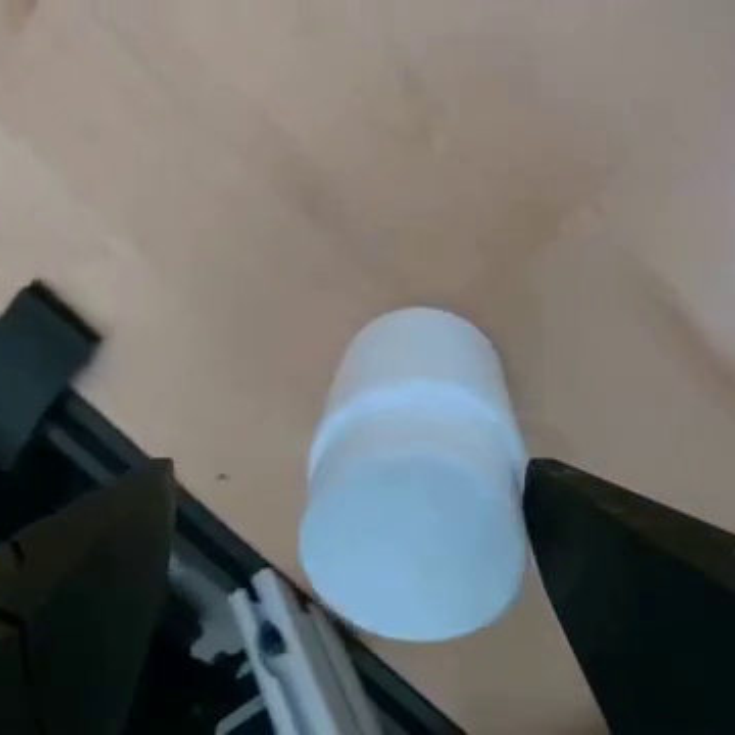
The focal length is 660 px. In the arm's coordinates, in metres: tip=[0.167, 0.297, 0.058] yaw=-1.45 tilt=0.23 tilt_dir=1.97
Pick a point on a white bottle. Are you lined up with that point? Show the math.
White bottle: pixel (413, 480)
Going straight down, the gripper lands at: (348, 482)
Offset right in the picture ≈ 0.010 m
Offset up in the picture ≈ 0.003 m
Picture right, in the arm's axes = (cos(yaw), sin(yaw)) = (cos(-1.45), sin(-1.45)) = (0.121, -0.993)
Picture up, in the arm's axes = (-sin(yaw), cos(yaw)) = (0.993, 0.121)
Move = offset right · picture right + offset up · picture up = 0.010 · (0.121, -0.993) + 0.003 · (0.993, 0.121) = (0.004, -0.010) m
Target = tip + move = (0.167, 0.297) + (0.004, -0.010) = (0.171, 0.287) m
Length of the move = √(0.004² + (-0.010)²) = 0.011 m
Lined up (within 0.02 m)? 0.011 < 0.02, so yes
